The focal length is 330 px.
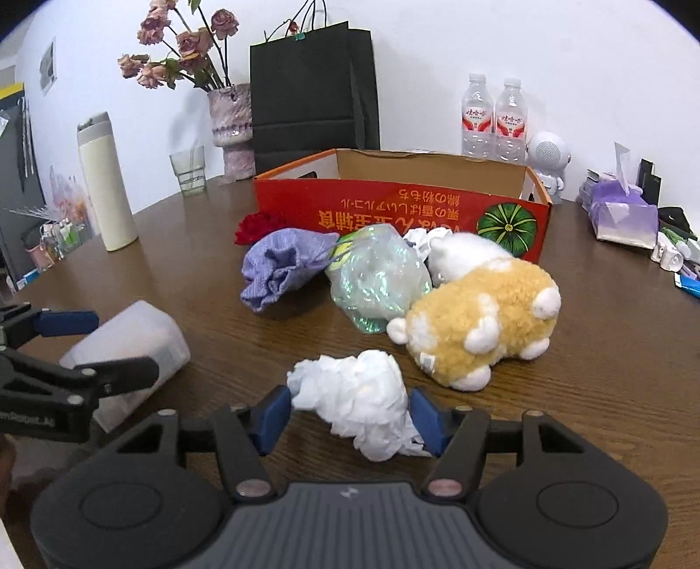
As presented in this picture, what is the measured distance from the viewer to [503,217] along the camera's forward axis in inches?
10.45

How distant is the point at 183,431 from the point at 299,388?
5.9 centimetres

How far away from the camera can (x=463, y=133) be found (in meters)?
0.506

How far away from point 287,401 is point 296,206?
276mm

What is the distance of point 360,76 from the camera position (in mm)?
485

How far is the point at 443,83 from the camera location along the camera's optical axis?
497 mm

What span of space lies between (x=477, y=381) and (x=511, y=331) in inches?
1.31

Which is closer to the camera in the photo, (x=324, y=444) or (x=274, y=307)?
(x=324, y=444)

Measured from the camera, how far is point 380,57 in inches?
19.98

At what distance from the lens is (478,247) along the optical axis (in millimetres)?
209

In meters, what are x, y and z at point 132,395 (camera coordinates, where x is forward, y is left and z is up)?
(0.162, 0.133, -0.049)

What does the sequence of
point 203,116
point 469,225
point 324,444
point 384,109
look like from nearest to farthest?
point 324,444
point 469,225
point 384,109
point 203,116

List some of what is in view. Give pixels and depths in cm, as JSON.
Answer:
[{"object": "shiny plastic bag", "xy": [376, 280], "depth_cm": 19.7}, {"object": "red cardboard box", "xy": [393, 210], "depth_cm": 30.7}, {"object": "plush toy", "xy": [481, 324], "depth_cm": 15.1}, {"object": "purple pouch", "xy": [280, 267], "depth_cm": 21.8}, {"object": "red fabric flower", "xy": [256, 225], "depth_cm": 33.6}, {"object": "table", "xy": [590, 394], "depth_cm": 16.2}]

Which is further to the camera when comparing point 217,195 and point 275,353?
point 217,195

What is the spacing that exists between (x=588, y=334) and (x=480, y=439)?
203 mm

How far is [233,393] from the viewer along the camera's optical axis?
187mm

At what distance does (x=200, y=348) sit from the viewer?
22.2 cm

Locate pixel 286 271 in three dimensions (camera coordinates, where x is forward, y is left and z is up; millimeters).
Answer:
(210, 42, 29)
